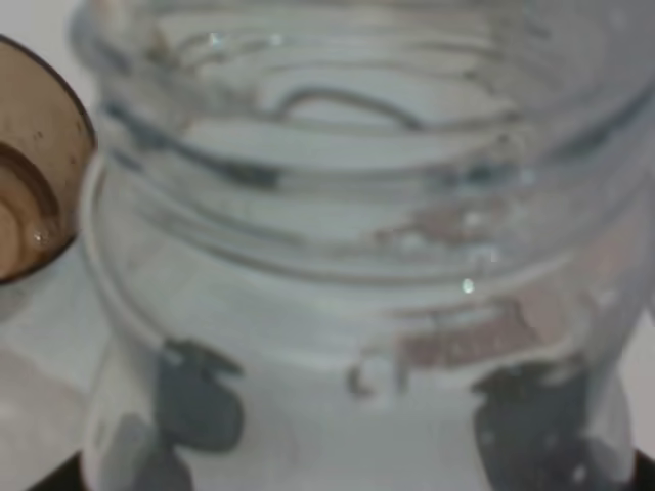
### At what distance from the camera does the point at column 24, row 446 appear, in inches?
9

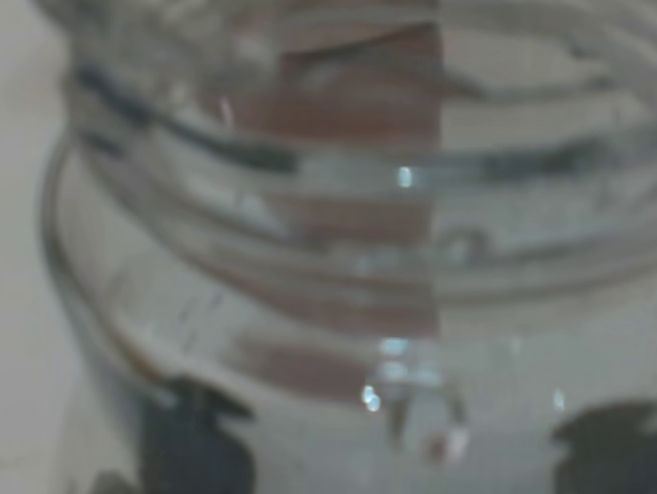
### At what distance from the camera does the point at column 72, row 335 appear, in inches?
9

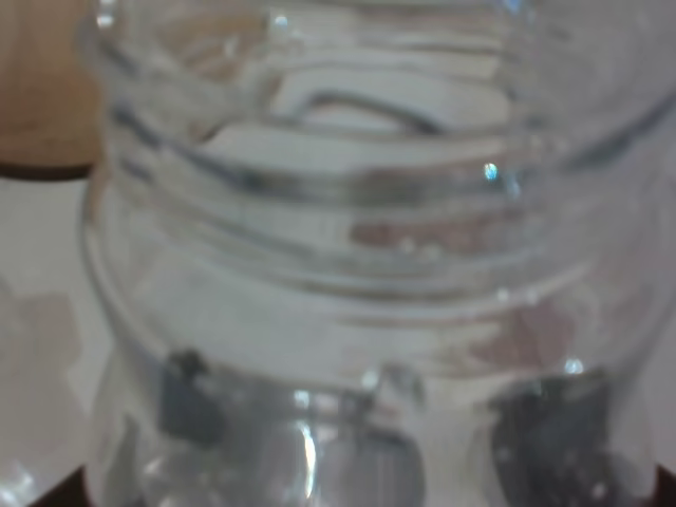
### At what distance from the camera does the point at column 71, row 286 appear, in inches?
8

